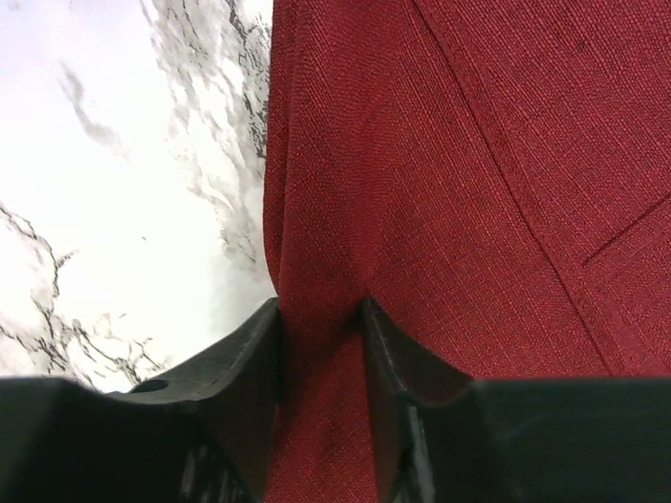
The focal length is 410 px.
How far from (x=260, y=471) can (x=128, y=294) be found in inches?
3.25

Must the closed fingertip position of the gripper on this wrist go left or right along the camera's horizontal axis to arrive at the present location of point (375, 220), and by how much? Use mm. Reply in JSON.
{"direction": "right", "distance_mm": 18}

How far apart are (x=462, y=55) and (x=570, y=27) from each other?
0.034m

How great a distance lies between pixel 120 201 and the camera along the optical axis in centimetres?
14.2

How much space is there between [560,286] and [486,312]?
0.090 ft

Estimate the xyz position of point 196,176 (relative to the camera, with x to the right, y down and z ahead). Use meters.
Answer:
(-0.048, -0.026, 0.140)

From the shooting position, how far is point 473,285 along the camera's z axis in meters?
0.144

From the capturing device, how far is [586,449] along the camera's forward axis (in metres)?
0.030

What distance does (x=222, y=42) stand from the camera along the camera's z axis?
12.9 centimetres

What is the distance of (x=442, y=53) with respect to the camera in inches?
4.89

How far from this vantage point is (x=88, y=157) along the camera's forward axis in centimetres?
13.7

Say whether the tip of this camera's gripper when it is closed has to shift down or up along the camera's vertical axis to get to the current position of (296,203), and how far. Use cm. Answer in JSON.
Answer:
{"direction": "up", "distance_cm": 3.5}

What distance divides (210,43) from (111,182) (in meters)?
0.057

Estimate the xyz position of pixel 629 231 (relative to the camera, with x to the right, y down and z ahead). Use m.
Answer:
(0.100, -0.008, 0.140)

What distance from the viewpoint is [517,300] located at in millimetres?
146

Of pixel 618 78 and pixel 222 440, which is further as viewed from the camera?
pixel 618 78

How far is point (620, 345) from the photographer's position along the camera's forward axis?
0.154 metres

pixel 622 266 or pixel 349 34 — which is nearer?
pixel 349 34

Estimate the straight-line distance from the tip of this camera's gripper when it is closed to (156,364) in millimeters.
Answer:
69

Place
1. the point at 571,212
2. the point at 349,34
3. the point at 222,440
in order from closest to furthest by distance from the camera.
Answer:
the point at 222,440, the point at 349,34, the point at 571,212

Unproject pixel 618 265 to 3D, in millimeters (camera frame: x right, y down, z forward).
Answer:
(99, 4, 144)

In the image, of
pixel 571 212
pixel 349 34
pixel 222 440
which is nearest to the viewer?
pixel 222 440

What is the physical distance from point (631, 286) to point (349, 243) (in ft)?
0.342

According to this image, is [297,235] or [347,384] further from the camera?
[347,384]

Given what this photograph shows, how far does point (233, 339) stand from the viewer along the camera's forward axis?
104mm

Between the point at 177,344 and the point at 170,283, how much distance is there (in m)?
0.025

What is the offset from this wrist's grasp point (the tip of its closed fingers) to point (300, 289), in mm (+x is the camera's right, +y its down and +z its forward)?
(-6, -8, -19)
